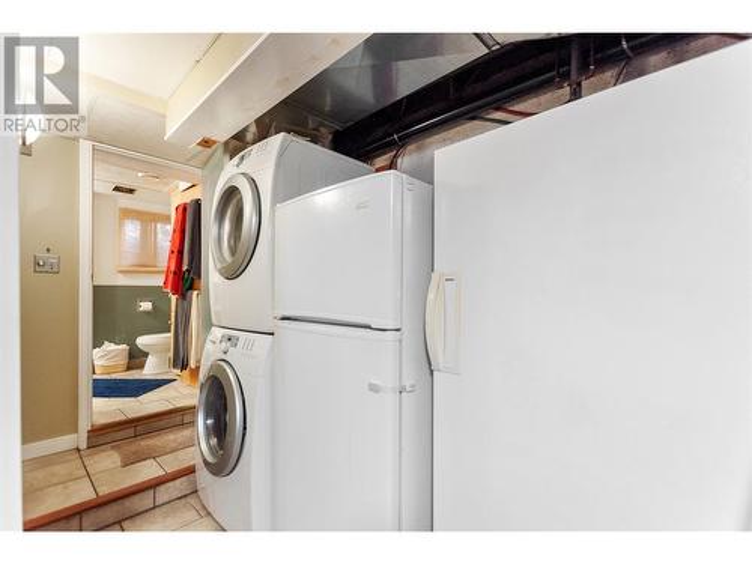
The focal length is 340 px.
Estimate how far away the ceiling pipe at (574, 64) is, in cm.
119.3
